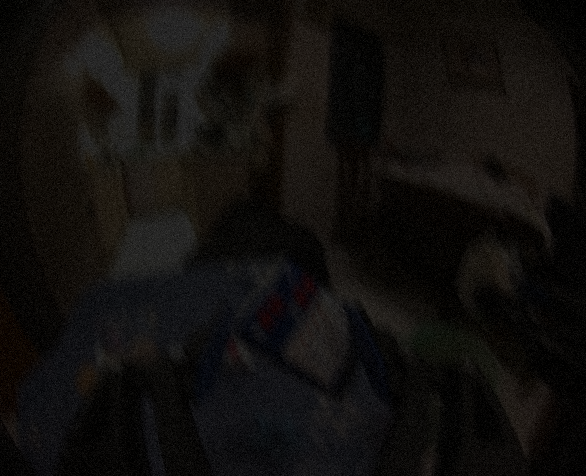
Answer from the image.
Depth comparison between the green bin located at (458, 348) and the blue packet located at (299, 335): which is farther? The green bin.
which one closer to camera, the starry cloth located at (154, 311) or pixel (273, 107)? The starry cloth located at (154, 311).
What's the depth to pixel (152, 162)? 235.0 centimetres.
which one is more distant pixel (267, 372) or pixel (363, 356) Pixel (267, 372).
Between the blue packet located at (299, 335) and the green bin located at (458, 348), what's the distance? 52.2 centimetres.
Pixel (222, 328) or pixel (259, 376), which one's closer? Pixel (222, 328).
